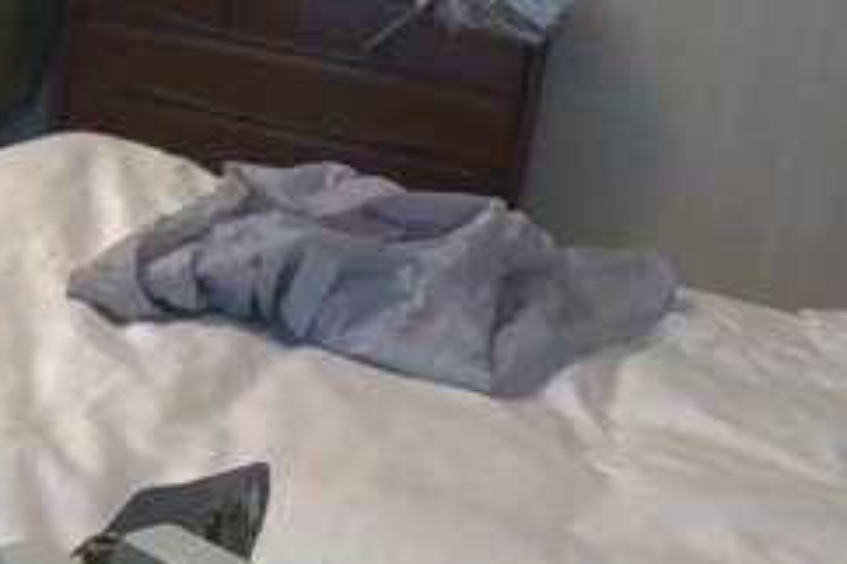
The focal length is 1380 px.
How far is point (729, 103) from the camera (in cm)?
367.5
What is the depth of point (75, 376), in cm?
98.4
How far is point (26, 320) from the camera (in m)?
1.083
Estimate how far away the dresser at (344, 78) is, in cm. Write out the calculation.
Actual span ≈ 112.9 cm
Endpoints: (63, 27), (532, 112)
Span in pixels = √((532 - 63)² + (112 - 27)²) = 477 px
Distance from the camera = focal length × actual span / span in pixels = 1380 × 112.9 / 477 = 326.6 cm
